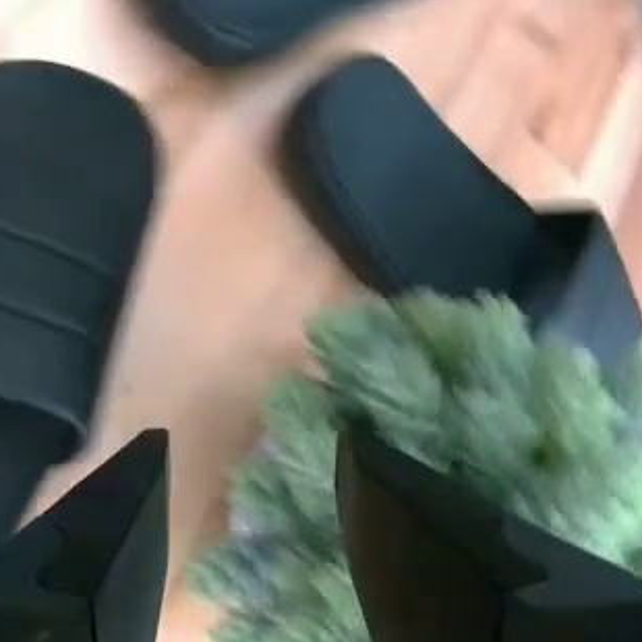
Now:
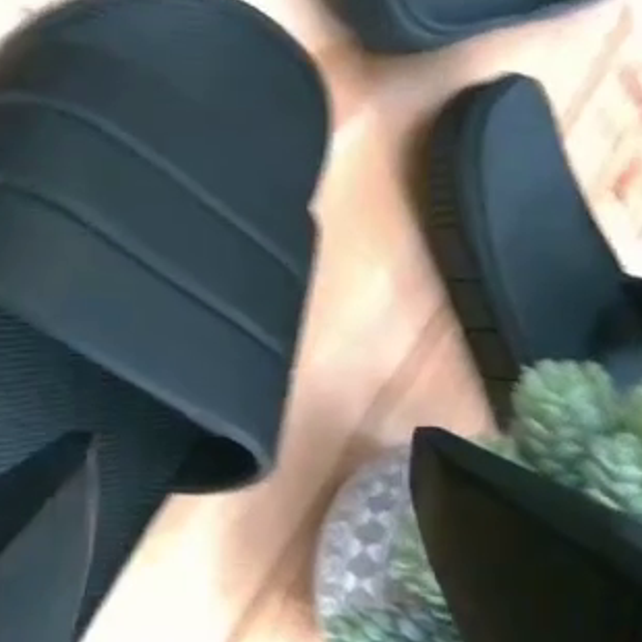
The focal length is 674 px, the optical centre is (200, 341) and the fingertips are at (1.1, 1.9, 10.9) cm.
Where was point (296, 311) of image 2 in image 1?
[116, 303]
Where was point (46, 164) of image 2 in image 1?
out of view
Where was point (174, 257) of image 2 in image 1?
out of view
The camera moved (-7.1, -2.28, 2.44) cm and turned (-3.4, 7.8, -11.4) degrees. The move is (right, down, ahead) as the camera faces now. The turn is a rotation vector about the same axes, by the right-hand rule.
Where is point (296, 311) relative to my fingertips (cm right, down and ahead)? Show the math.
In image 1: (116, 303)
Lens distortion: small
Without the rotation = (116, 303) rotated by (3.4, -7.8, 11.4) degrees = (34, 236)
Shift in x = 34 - 296 = -262 px
Pixels from centre = 34 - 200 = -166 px
Depth = (focal length * move right - pixels from centre * move ahead) / shift = (674 * (-7.1) - (-166) * 2.44) / (-262) = (-4785.4 - (-405.04)) / (-262) = -4380.36 / (-262) = 16.7 cm
Right of the camera = (x - centre x) * depth / focal length = (296 - 200) * 16.7 / 674 = 2.4 cm
Down from the camera = (y - centre y) * depth / focal length = (311 - 341) * 16.7 / 674 = -0.7 cm
From the fingertips = (right, down, depth) - fingertips = (2.4, -0.7, 16.7) - (1.1, 1.9, 10.9) = (1.3, -2.6, 5.8) cm
Between the fingers? no
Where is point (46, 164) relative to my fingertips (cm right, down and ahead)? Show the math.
In image 1: out of view, so can't triangulate
Depth ~ 13.9 cm
Right of the camera = (x - centre x) * depth / focal length = (46 - 200) * 13.9 / 674 = -3.2 cm
Down from the camera = (y - centre y) * depth / focal length = (164 - 341) * 13.9 / 674 = -3.7 cm
From the fingertips = (right, down, depth) - fingertips = (-3.2, -3.7, 13.9) - (1.1, 1.9, 10.9) = (-4.3, -5.6, 3.0) cm
Between the fingers? no
